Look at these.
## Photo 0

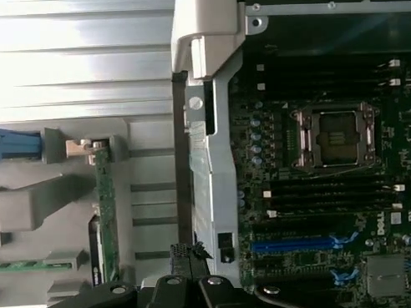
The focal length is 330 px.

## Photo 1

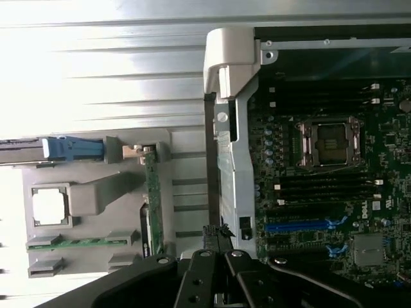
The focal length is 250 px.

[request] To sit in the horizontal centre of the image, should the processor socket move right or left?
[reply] left
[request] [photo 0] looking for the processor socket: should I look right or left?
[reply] right
